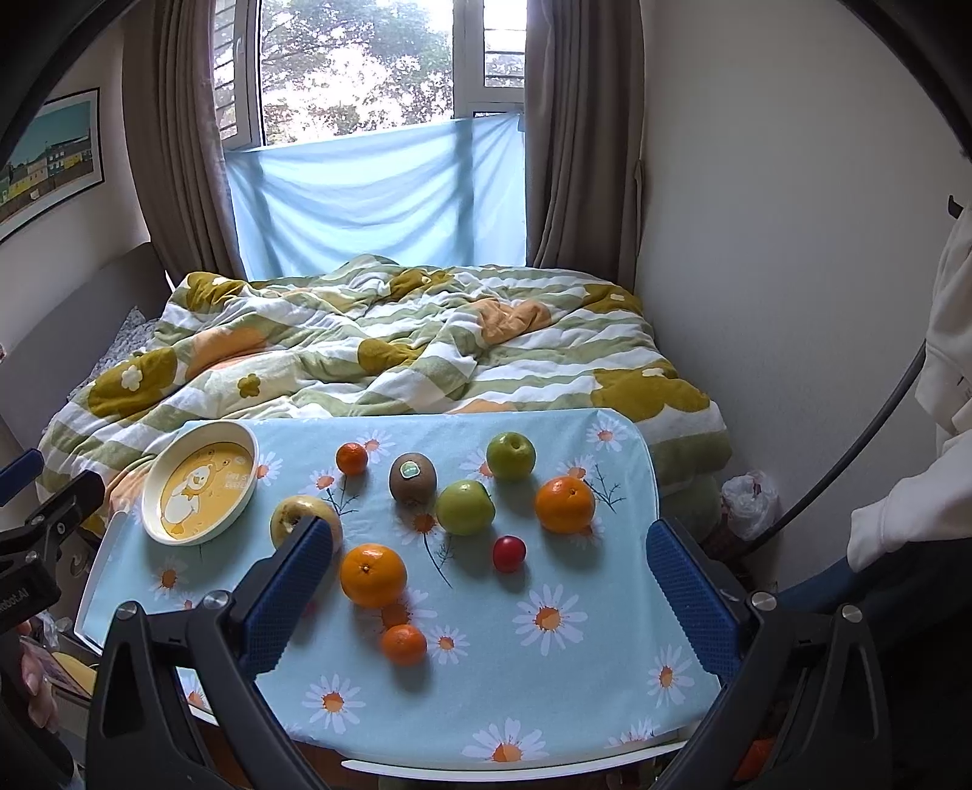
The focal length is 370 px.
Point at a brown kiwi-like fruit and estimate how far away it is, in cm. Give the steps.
Location: (413, 481)
Edges: (389, 478), (436, 478)
Span in pixels = 436 - 389 = 47 px
Physical span ≈ 4.8 cm
Depth = focal length × physical span / span in pixels = 370 × 4.8 / 47 = 37.8 cm
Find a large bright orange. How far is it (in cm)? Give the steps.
Location: (565, 500)
Edges: (534, 504), (595, 504)
Span in pixels = 595 - 534 = 61 px
Physical span ≈ 5.7 cm
Depth = focal length × physical span / span in pixels = 370 × 5.7 / 61 = 34.6 cm
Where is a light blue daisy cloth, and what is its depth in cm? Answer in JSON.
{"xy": [565, 659], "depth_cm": 26.1}
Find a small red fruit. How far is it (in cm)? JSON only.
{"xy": [508, 550], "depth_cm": 32.0}
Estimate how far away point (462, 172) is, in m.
1.295
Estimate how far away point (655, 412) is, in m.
0.602
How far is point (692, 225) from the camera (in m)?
0.866
